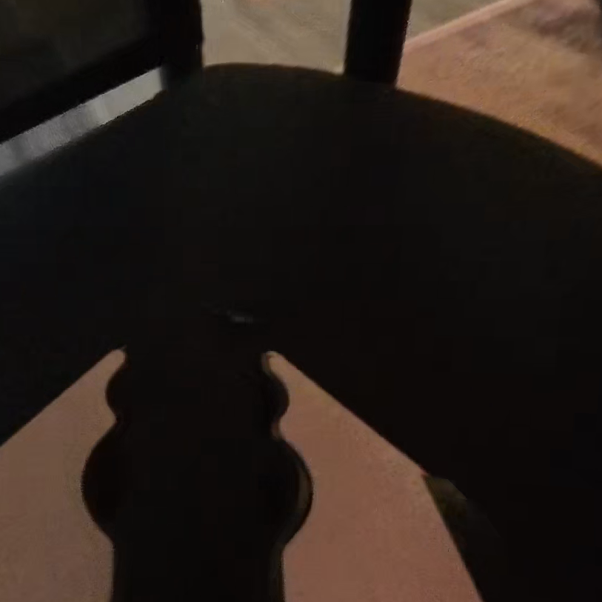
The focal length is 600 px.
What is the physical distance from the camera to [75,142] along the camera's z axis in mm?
408

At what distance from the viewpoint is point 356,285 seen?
0.263m

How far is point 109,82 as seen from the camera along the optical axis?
1.455 ft

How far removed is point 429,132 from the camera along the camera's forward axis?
1.062 ft

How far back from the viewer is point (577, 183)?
27.5 centimetres

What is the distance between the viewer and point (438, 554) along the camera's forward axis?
7.9 centimetres

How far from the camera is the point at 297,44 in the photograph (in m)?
1.530

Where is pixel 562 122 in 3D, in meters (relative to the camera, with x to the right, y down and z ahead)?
(0.415, -0.271, 1.171)

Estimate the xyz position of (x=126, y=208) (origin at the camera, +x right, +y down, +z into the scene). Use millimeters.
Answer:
(-101, -47, 338)

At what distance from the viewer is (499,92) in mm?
1268

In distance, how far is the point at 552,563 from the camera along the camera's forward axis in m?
0.175
